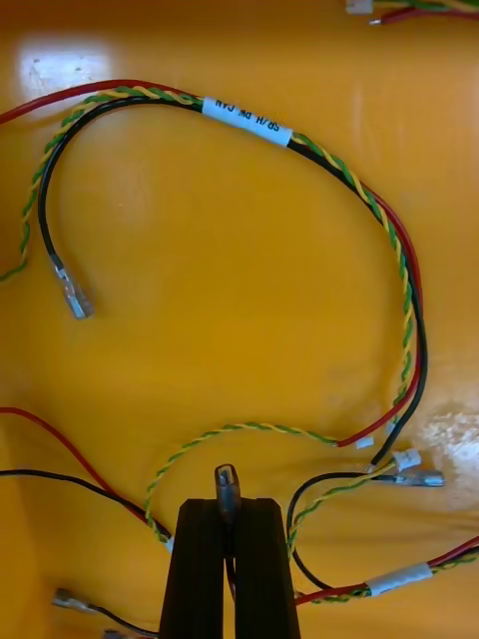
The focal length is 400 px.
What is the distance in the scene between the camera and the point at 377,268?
4.37 inches

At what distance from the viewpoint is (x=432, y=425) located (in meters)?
0.13

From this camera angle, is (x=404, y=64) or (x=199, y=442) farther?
(x=199, y=442)

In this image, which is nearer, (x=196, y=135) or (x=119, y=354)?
(x=196, y=135)

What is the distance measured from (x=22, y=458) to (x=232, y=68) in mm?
157

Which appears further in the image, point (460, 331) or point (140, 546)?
point (140, 546)

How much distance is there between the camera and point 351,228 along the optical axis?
0.11 meters

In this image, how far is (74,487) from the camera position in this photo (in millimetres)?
161

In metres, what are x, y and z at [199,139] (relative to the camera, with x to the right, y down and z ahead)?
(-0.008, -0.047, 0.103)

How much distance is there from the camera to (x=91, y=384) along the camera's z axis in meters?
0.14

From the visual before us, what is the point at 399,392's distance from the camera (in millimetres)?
121

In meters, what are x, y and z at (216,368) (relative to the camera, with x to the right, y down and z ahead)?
(-0.005, 0.016, 0.130)

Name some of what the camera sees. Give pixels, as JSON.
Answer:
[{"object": "small metal terminal", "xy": [228, 481]}]

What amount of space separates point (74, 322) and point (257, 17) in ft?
0.33

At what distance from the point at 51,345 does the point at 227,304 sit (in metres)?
0.06

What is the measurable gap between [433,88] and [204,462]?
5.31 inches

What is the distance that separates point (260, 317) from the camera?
121 mm

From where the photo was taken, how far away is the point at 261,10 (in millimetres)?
91
